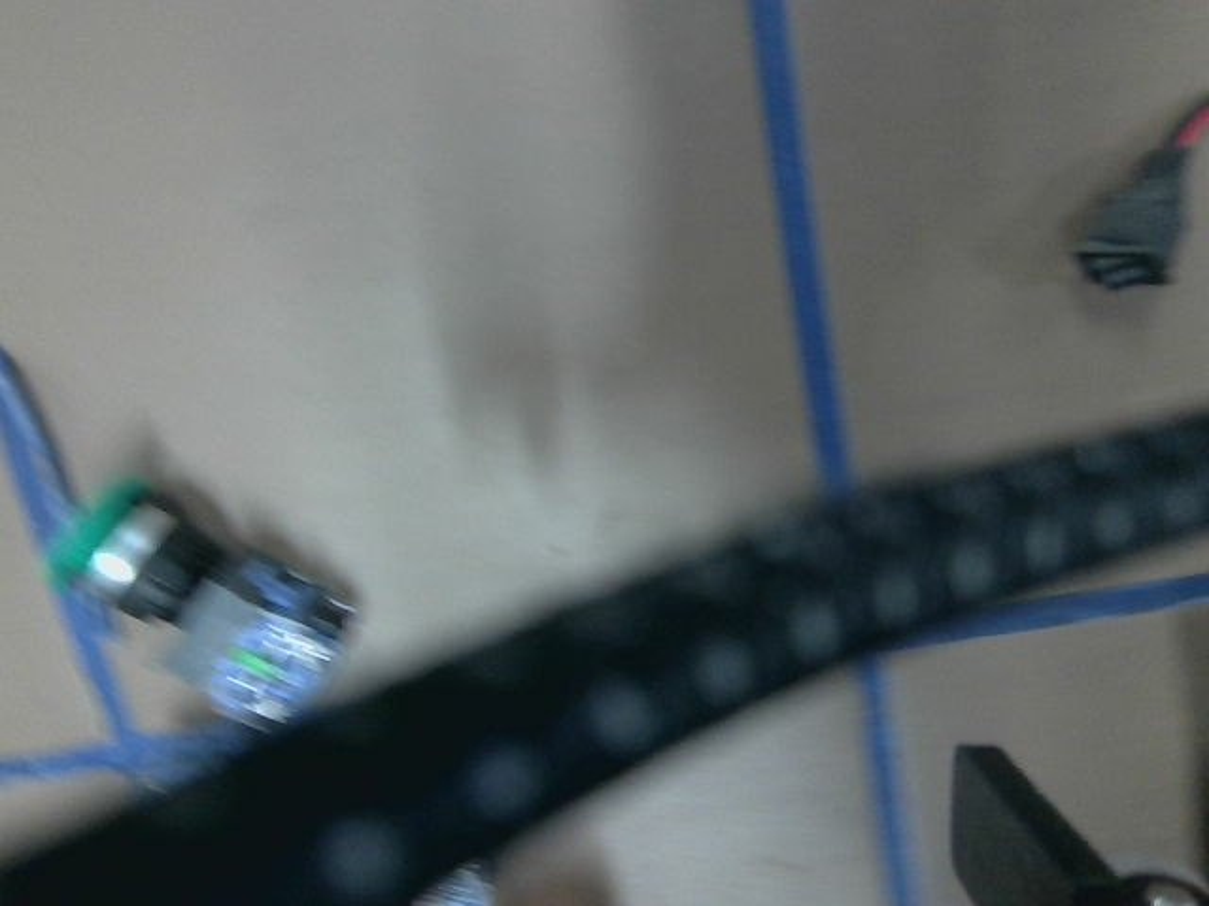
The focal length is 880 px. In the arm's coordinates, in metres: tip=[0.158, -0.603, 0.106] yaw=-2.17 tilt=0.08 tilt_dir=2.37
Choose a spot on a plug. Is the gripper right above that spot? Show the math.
Plug: pixel (1126, 246)
Where the gripper would land: (656, 571)
Error right in the image ≈ 0.122 m
Error up in the image ≈ 0.095 m
Image right, in the arm's axes = (cos(yaw), sin(yaw)) = (cos(-2.17), sin(-2.17)) = (-0.564, -0.826)
Image up, in the arm's axes = (-sin(yaw), cos(yaw)) = (0.826, -0.564)
Move = error right × image right + error up × image up = 0.122 × (-0.564, -0.826) + 0.095 × (0.826, -0.564) = (0.010, -0.154) m
Target = tip + move = (0.158, -0.603) + (0.010, -0.154) = (0.168, -0.757) m
Distance to move = √(0.010² + (-0.154)²) = 0.154 m
Lined up (within 0.02 m)? 0.154 ≥ 0.02, so no
